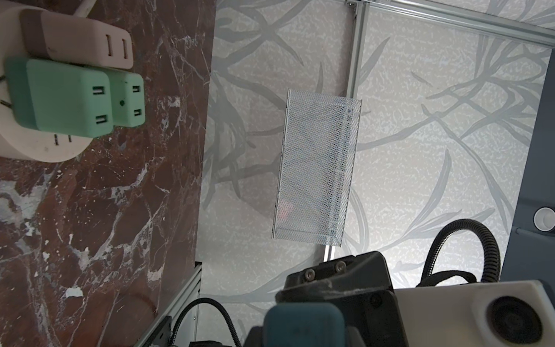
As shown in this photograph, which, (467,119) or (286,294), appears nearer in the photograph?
(286,294)

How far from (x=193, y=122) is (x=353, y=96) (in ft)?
1.36

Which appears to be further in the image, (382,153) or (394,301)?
(382,153)

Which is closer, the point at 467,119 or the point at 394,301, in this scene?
the point at 394,301

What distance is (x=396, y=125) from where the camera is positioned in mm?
720

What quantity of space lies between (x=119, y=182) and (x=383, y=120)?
0.64m

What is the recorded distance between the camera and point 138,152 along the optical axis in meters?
0.40

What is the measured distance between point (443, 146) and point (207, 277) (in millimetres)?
782

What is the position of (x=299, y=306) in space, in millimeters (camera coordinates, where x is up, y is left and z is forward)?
(-40, -8, 81)

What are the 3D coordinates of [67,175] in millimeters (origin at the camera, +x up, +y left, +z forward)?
(-4, 200, 278)

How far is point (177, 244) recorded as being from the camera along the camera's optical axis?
1.890ft

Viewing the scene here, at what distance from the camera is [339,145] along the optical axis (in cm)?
68.0

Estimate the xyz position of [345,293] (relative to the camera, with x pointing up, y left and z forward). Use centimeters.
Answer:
(-5.4, -3.3, 11.7)

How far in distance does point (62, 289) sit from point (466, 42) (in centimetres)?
97.1

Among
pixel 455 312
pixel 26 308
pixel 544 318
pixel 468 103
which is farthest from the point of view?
pixel 468 103

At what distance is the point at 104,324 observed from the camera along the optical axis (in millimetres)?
352

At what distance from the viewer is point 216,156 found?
0.74 m

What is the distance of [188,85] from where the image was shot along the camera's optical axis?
0.55 metres

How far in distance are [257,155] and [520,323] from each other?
666 millimetres

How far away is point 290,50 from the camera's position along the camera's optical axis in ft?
2.35

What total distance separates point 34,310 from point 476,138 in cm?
95.2

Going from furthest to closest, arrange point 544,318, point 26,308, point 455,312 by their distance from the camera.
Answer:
point 26,308, point 455,312, point 544,318

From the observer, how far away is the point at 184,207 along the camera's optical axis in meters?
0.60
